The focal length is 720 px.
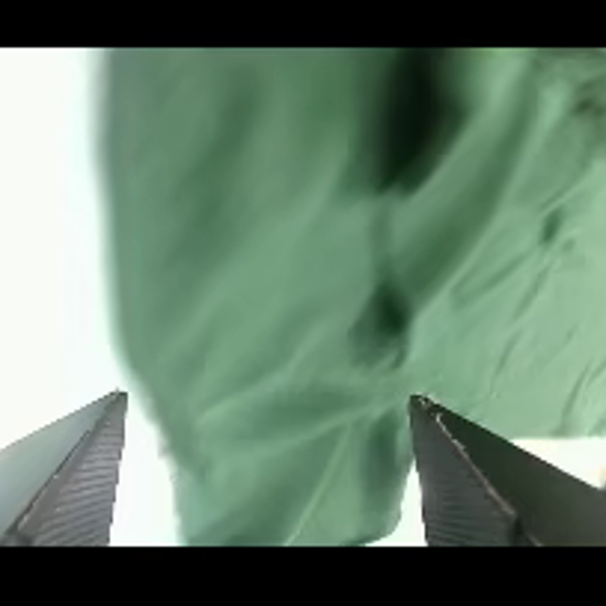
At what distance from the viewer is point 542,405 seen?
0.573 metres

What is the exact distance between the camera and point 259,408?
337 mm

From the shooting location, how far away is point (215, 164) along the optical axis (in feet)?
0.875

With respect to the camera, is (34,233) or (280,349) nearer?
(34,233)

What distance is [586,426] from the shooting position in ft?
2.193

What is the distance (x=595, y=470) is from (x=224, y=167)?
622 millimetres

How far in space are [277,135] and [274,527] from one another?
0.212 m

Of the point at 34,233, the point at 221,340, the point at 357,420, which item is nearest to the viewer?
the point at 34,233

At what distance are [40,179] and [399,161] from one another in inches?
6.84

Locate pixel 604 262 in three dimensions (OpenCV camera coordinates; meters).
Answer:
(0.224, -0.030, 0.538)

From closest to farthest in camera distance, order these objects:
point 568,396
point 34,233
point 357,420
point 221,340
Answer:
point 34,233
point 221,340
point 357,420
point 568,396

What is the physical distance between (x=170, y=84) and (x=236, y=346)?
0.384 feet

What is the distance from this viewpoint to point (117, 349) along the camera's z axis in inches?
10.50

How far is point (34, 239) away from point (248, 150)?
9.0cm

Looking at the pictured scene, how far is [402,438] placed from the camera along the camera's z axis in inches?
17.32

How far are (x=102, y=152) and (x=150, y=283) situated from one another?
0.055 meters

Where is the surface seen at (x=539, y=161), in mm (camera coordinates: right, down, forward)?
(136, -81, 417)

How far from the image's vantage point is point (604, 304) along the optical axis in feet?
1.879

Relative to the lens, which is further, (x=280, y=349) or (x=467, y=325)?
(x=467, y=325)

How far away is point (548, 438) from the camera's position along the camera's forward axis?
2.013ft

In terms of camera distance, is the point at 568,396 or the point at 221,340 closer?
the point at 221,340

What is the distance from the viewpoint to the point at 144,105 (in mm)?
237

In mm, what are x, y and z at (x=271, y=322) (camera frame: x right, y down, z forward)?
(-14, 9, 319)
